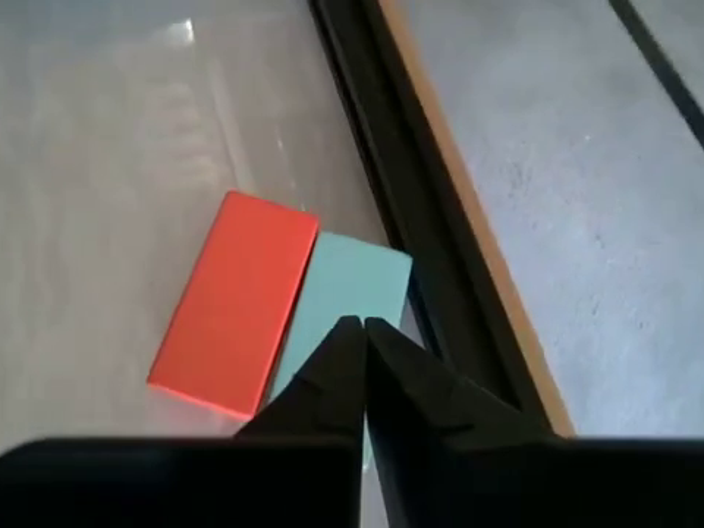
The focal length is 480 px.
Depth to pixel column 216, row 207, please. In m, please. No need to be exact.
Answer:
0.15 m.
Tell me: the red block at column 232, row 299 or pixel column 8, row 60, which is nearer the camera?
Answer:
The red block at column 232, row 299.
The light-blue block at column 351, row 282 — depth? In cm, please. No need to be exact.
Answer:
14 cm.
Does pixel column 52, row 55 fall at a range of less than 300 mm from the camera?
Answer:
Yes.
